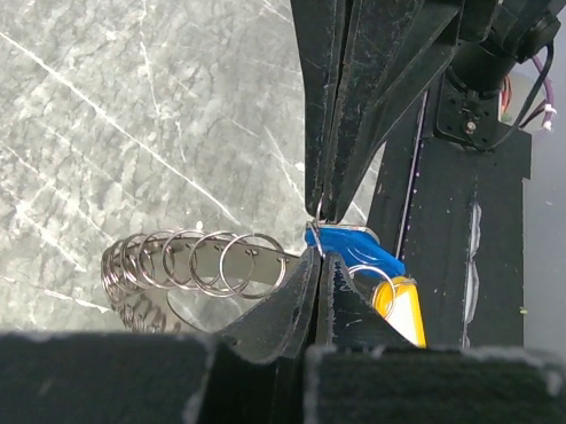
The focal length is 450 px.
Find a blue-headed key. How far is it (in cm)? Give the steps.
Pixel: (359, 245)
Edge pixels: (352, 266), (361, 227)
Span in pixels = √((361 − 352)² + (266 − 227)²) = 40 px
Physical span ≈ 1.5 cm
Depth = focal length × physical span / span in pixels = 450 × 1.5 / 40 = 16.9 cm
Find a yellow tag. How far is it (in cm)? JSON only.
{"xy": [407, 307], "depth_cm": 18.1}
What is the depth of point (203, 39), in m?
0.467
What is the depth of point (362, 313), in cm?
9.3
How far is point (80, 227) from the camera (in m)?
0.342
